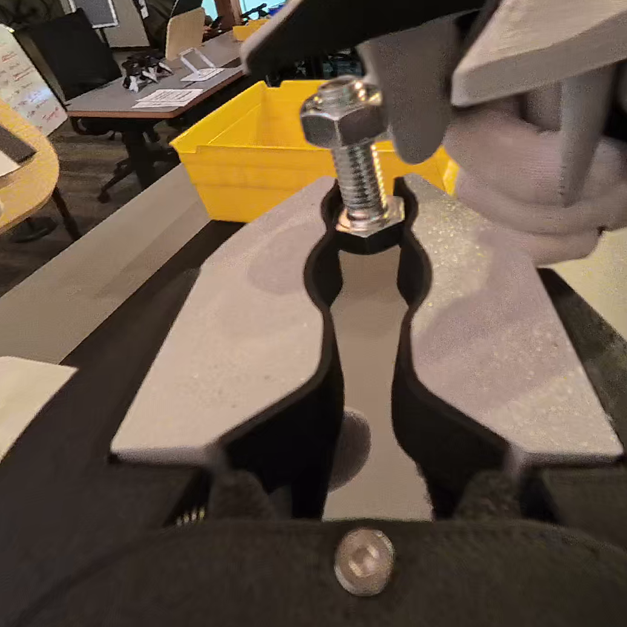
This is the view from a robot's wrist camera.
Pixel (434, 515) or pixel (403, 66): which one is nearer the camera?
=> Pixel (403, 66)
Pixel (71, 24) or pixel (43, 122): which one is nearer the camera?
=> Pixel (43, 122)
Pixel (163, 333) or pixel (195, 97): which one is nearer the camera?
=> Pixel (163, 333)
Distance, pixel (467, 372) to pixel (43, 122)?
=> ~181.3 cm
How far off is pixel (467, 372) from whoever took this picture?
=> ~7.4 cm
